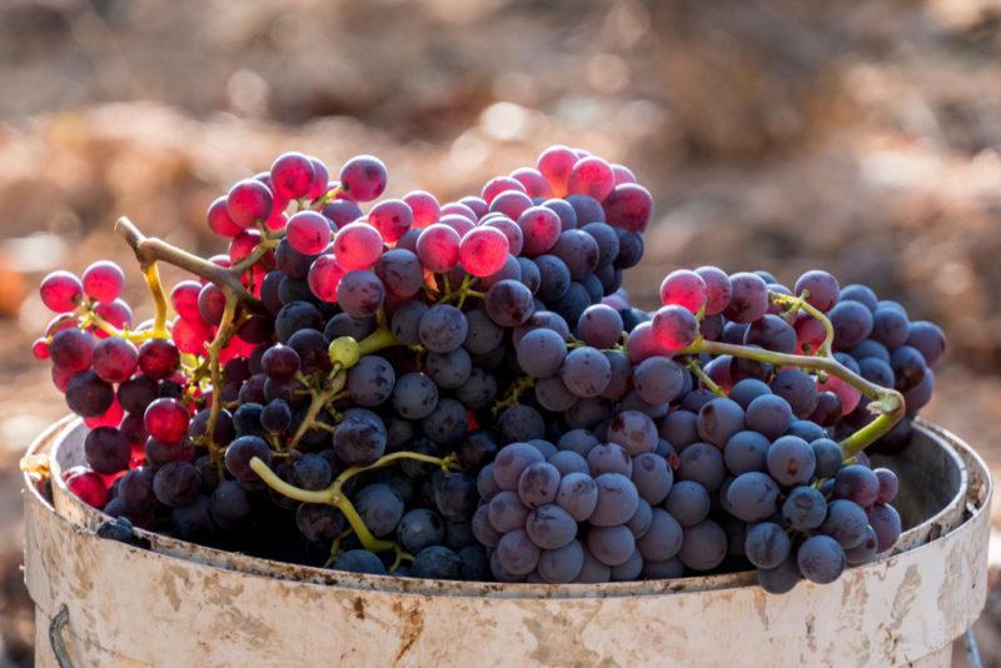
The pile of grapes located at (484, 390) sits 687 mm from the camera.
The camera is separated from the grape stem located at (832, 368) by 676 mm.
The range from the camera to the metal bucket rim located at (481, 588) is 644 mm.
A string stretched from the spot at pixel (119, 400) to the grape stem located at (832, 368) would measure 259 mm.
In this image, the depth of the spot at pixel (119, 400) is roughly 736 mm.
